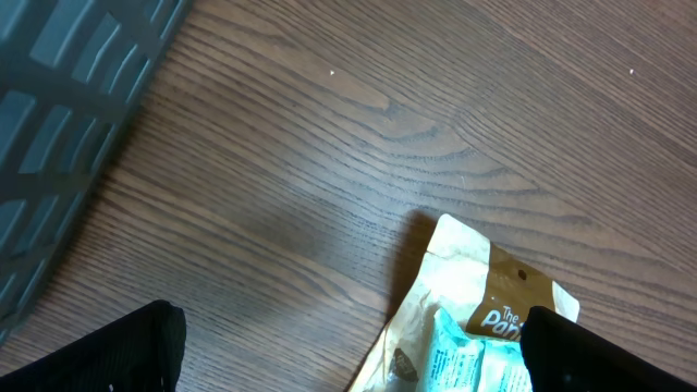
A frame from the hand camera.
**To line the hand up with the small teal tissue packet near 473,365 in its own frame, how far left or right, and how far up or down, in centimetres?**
right 7.0 cm / down 10.0 cm

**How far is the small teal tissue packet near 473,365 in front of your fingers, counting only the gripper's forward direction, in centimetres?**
6.5 cm

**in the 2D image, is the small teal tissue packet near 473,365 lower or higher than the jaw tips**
lower

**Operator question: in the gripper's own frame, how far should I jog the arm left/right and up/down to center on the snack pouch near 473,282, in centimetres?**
right 7.7 cm / down 7.1 cm

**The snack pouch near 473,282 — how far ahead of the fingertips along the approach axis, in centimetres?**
10.2 cm

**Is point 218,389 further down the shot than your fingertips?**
yes

